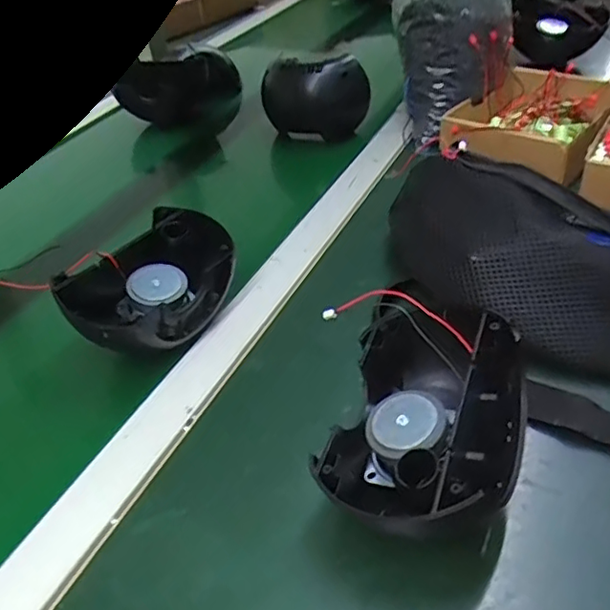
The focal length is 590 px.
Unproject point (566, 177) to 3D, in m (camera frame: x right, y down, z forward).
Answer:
(0.237, -0.116, 0.537)

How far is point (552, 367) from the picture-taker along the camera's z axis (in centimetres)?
39.3

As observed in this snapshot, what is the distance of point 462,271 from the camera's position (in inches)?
16.92

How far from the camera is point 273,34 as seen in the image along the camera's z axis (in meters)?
1.331

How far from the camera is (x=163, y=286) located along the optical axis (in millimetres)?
438

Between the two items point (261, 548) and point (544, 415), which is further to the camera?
point (544, 415)

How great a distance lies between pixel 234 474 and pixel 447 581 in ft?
0.444

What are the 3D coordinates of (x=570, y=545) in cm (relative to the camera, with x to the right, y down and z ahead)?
(13.8, 12.5, 30.9)

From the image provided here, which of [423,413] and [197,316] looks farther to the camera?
[197,316]

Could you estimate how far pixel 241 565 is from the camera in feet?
1.027

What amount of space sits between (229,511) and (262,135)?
560mm

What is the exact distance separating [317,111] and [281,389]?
39.2 cm

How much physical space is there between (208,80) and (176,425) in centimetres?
54.9

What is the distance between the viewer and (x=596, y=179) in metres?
0.515

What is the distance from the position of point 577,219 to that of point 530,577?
23.8cm

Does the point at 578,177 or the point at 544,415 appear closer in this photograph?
the point at 544,415

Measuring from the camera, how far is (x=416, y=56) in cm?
62.6

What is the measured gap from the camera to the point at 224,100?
0.845 metres

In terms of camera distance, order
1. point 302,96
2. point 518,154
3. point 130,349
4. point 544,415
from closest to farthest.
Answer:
1. point 544,415
2. point 130,349
3. point 518,154
4. point 302,96

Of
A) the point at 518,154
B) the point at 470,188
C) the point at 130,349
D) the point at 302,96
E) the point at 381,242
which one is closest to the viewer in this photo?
the point at 130,349

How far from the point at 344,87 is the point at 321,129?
53 millimetres

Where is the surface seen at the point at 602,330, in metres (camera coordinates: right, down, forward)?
(0.196, 0.017, 0.389)

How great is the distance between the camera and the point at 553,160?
0.530 m
